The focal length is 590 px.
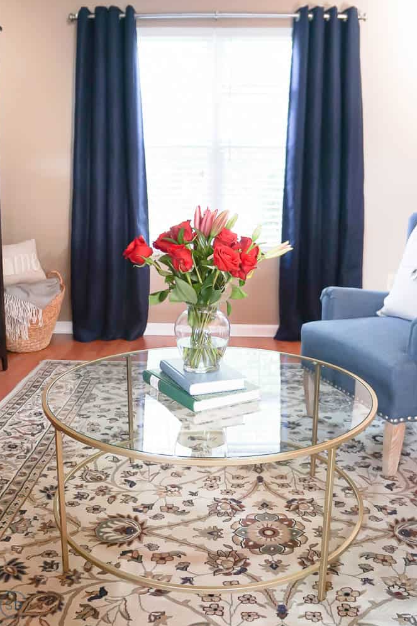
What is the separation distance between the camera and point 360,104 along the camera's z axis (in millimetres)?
4121

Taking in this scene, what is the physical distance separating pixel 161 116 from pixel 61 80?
766 millimetres

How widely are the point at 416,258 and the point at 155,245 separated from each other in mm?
1502

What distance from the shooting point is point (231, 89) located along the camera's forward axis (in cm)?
422

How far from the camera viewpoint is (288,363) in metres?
2.18

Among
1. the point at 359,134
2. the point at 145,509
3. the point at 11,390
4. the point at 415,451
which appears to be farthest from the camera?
the point at 359,134

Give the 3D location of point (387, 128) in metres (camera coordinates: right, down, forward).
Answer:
(1.29, -1.33, 4.26)

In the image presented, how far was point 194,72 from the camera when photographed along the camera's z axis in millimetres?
4207

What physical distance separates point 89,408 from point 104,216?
2677mm

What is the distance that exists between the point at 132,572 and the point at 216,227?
3.33 feet

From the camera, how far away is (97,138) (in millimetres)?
4145

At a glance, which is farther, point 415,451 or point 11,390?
point 11,390

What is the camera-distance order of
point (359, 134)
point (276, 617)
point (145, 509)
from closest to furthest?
point (276, 617)
point (145, 509)
point (359, 134)

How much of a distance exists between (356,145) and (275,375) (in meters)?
2.62

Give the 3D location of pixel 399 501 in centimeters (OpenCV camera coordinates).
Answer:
(67, 66, 207)

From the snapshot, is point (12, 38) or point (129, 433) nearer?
point (129, 433)

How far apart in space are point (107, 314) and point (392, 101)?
8.45 ft

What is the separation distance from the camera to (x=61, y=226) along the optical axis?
14.5ft

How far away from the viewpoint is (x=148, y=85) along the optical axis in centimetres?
424

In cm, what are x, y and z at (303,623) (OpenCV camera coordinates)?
(24, 77, 148)

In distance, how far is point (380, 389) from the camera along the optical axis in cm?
226

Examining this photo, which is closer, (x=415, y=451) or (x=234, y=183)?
(x=415, y=451)

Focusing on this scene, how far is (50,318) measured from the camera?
4019 mm
